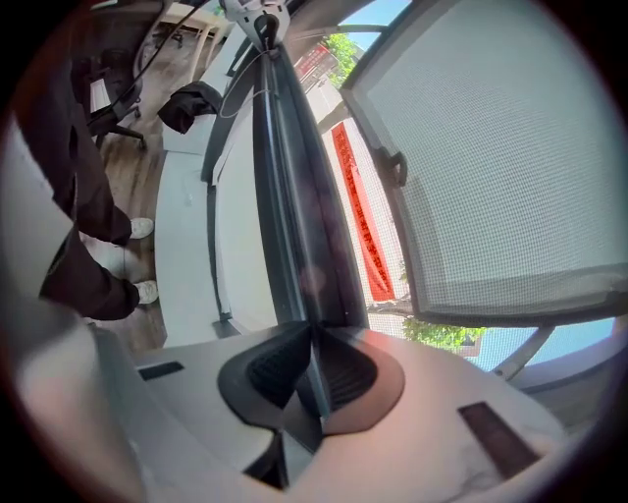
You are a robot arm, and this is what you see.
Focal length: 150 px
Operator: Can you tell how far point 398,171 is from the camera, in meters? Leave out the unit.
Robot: 0.322
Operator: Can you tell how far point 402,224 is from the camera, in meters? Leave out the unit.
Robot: 0.334
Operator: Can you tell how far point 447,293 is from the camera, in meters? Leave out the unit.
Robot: 0.262
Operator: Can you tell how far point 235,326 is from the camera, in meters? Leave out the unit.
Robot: 0.603
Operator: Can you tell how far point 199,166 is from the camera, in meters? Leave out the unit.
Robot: 0.752
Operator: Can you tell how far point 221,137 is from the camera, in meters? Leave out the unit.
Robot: 0.529
